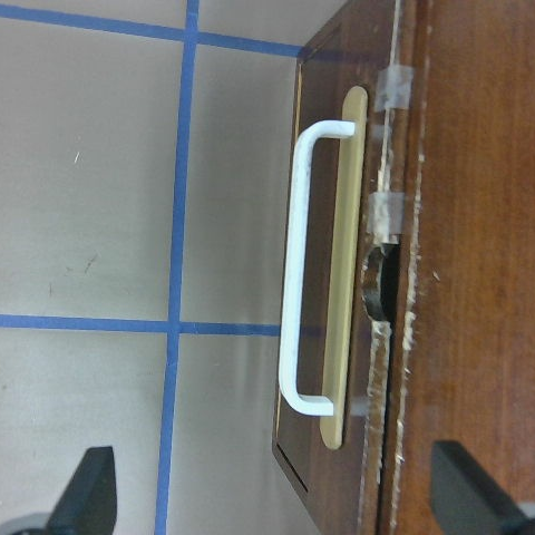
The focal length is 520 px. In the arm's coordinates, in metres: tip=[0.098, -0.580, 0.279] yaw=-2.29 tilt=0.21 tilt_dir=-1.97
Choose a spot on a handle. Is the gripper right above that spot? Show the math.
Handle: at (313, 406)
Going straight down, the gripper lands at: (180, 322)
Error right in the picture ≈ 0.060 m
Error up in the picture ≈ -0.028 m
Picture right, in the arm's axes = (cos(yaw), sin(yaw)) = (cos(-2.29), sin(-2.29)) = (-0.659, -0.752)
Picture up, in the arm's axes = (-sin(yaw), cos(yaw)) = (0.752, -0.659)
Move = error right × picture right + error up × picture up = 0.060 × (-0.659, -0.752) + (-0.028) × (0.752, -0.659) = (-0.061, -0.027) m
New position = tip + move = (0.098, -0.580) + (-0.061, -0.027) = (0.037, -0.607) m
Distance to move = √((-0.061)² + (-0.027)²) = 0.067 m
Lined up (within 0.02 m)? 0.067 ≥ 0.02, so no
